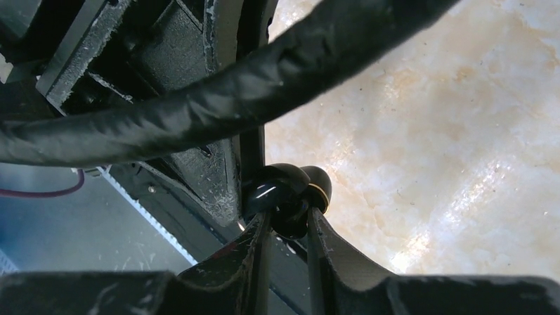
Question: how far the case seen at (318,186) from gripper fingers
[cm]
Answer: Looks like 1.9 cm.

